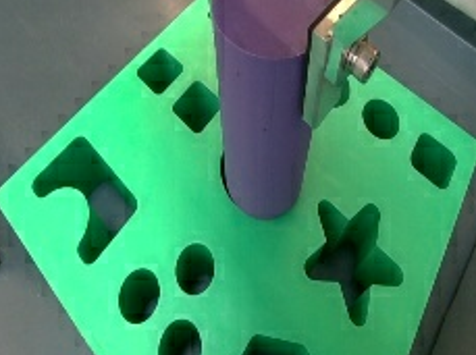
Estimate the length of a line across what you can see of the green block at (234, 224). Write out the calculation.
Actual span ≈ 23.8 cm
Edge pixels: (46, 145), (425, 306)
Span in pixels = √((425 - 46)² + (306 - 145)²) = 412 px
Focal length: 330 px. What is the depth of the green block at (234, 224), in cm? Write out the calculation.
Depth = focal length · actual span / span in pixels = 330 · 23.8 / 412 = 19.1 cm
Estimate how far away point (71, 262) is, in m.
0.176
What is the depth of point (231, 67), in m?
0.125
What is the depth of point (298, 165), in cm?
16.5
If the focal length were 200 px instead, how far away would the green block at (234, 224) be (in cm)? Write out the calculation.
Depth = focal length · actual span / span in pixels = 200 · 23.8 / 412 = 11.6 cm
